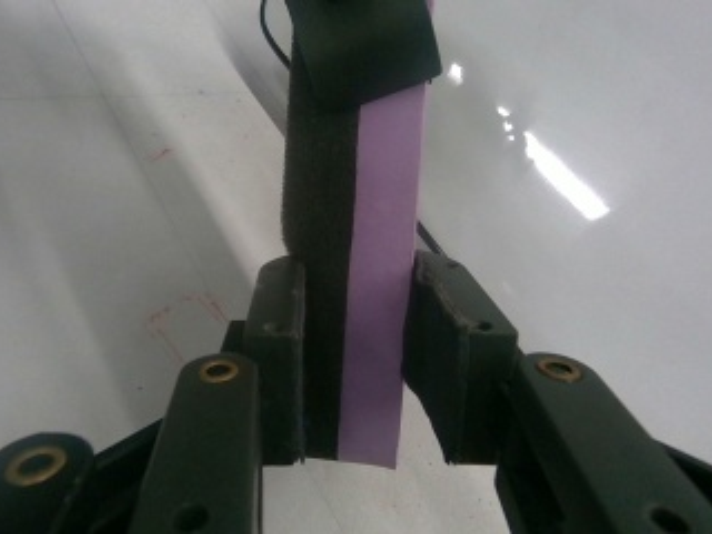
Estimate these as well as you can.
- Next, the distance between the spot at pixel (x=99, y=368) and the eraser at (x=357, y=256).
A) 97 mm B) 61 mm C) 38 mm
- A
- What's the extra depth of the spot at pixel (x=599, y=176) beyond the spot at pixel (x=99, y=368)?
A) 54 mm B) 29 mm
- A
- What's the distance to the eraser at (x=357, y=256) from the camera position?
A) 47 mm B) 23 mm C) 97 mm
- C
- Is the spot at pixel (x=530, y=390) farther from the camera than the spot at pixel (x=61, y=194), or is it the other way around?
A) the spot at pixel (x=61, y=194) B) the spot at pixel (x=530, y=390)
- A
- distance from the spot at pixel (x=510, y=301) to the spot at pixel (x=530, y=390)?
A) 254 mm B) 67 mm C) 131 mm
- C
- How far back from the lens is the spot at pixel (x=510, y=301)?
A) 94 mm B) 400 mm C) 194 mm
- C
